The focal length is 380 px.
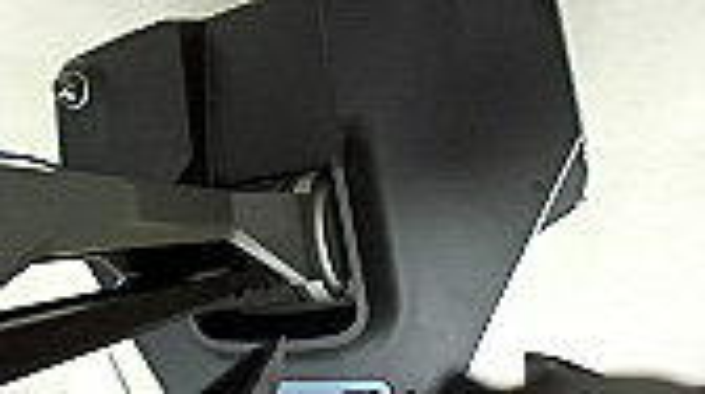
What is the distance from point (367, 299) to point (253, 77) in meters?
0.308

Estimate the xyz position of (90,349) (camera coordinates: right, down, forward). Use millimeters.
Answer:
(-123, 73, 177)

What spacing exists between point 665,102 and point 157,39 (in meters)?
0.714

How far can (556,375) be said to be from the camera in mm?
92

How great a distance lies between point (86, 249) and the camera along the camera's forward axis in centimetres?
17.8

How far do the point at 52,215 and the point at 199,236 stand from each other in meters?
0.082

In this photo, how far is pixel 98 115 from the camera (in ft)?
1.666

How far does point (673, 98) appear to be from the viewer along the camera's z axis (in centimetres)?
55.1

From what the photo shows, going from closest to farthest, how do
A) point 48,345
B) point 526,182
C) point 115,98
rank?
point 48,345, point 526,182, point 115,98

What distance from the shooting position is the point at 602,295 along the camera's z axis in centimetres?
58.9

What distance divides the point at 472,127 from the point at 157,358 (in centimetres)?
45.7

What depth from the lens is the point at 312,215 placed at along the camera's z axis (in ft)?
1.070

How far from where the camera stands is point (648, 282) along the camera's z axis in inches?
22.63

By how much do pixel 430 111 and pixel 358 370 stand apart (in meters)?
0.270

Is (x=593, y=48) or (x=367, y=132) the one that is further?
(x=593, y=48)

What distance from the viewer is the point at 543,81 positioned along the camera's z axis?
0.351 m

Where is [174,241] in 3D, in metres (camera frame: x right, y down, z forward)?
(-0.103, 0.026, 0.220)

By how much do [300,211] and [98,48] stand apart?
1.344 feet

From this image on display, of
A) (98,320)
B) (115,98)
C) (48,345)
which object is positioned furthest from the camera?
(115,98)

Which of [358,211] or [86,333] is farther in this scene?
[358,211]

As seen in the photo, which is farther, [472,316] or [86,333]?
[472,316]

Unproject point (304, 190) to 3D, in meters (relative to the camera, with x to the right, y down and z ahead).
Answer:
(-0.042, -0.005, 0.333)

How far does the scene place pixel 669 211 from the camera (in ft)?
1.850
